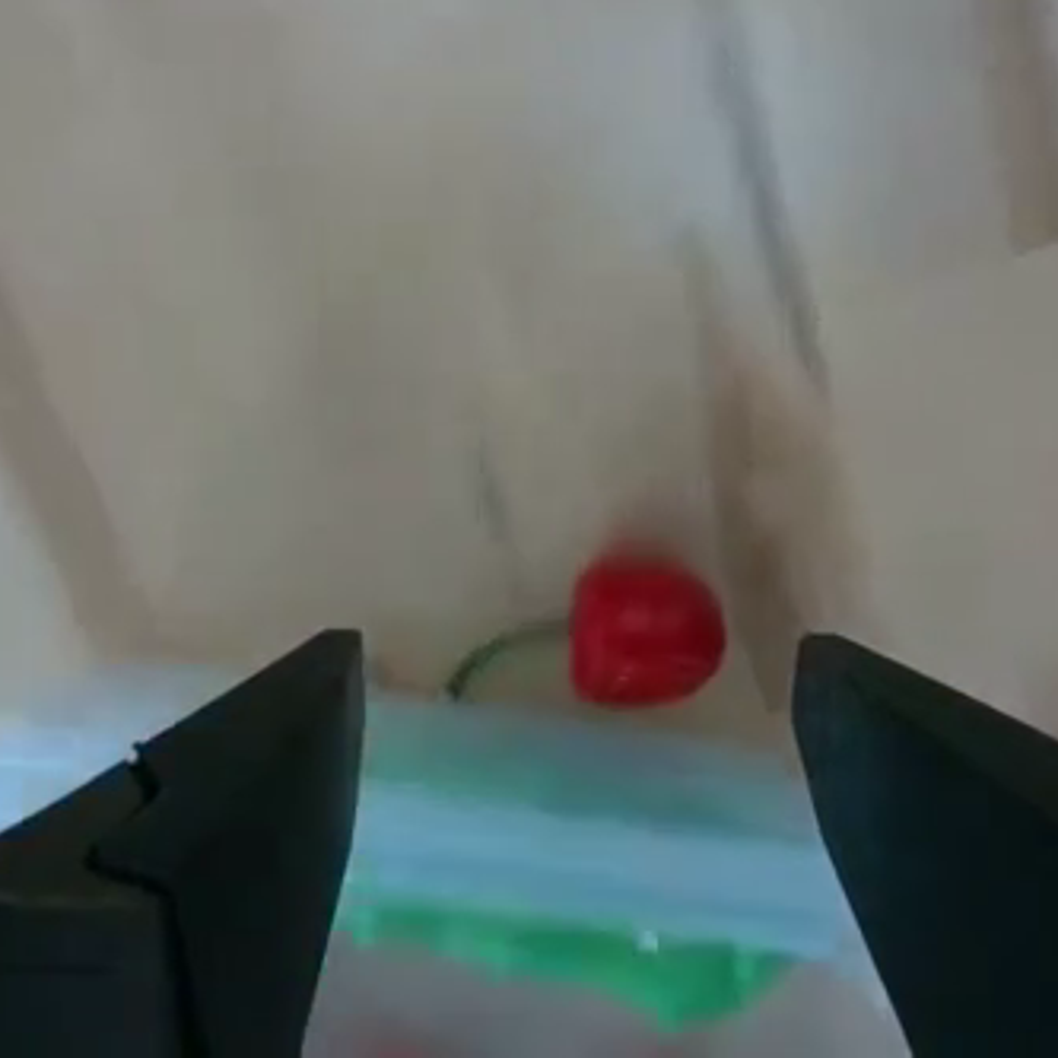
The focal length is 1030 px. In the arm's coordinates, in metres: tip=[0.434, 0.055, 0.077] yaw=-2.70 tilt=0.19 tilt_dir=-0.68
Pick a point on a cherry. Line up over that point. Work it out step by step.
Cherry: at (646, 630)
Where the gripper would land: (583, 490)
Error right in the image ≈ 0.013 m
Error up in the image ≈ -0.026 m
Image right, in the arm's axes = (cos(yaw), sin(yaw)) = (cos(-2.70), sin(-2.70)) = (-0.904, -0.427)
Image up, in the arm's axes = (-sin(yaw), cos(yaw)) = (0.427, -0.904)
Move = error right * image right + error up * image up = 0.013 * (-0.904, -0.427) + (-0.026) * (0.427, -0.904) = (-0.023, 0.018) m
Target = tip + move = (0.434, 0.055) + (-0.023, 0.018) = (0.411, 0.073) m
Distance to move = sqrt((-0.023)^2 + 0.018^2) = 0.029 m
Lined up before moving (within 0.02 m)? 0.029 >= 0.02, so no
